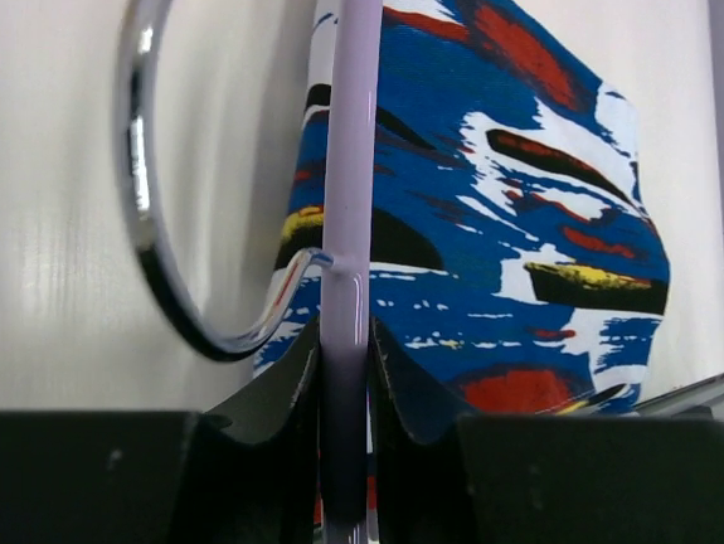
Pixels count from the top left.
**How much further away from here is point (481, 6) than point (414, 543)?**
That's about 163 mm.

